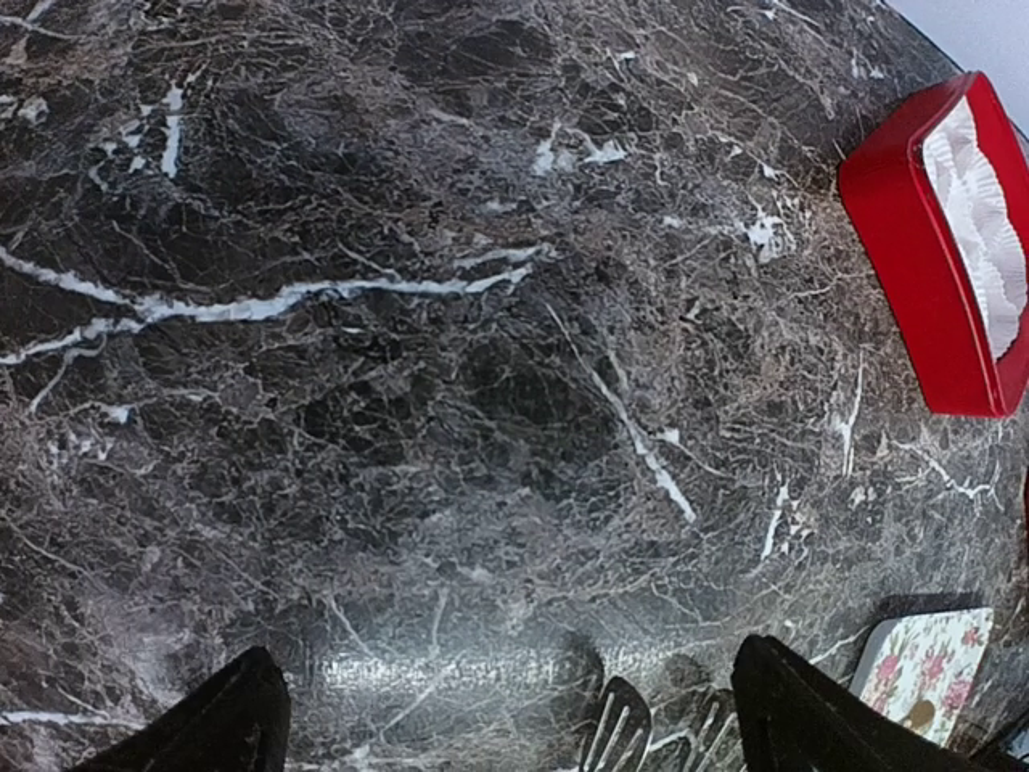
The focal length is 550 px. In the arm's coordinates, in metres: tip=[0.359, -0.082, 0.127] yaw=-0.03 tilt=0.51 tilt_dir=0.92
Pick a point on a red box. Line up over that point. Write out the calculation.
Red box: pixel (894, 209)
Going straight down, the gripper lands at: (417, 532)
Gap right in the picture ≈ 0.242 m
Gap up in the picture ≈ 0.144 m
Picture right, in the arm's axes = (cos(yaw), sin(yaw)) = (cos(-0.03), sin(-0.03)) = (1.000, -0.030)
Picture up, in the arm's axes = (-sin(yaw), cos(yaw)) = (0.030, 1.000)
Move = gap right × picture right + gap up × picture up = 0.242 × (1.000, -0.030) + 0.144 × (0.030, 1.000) = (0.246, 0.137) m
Goal = tip + move = (0.359, -0.082) + (0.246, 0.137) = (0.605, 0.055) m
Distance to move = √(0.246² + 0.137²) = 0.282 m
Lined up before the move (within 0.02 m)? 0.282 ≥ 0.02, so no
